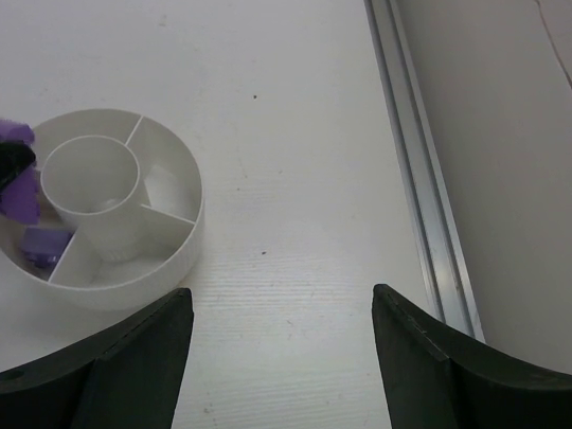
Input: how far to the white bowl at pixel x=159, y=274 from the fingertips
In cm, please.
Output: ~17.4 cm
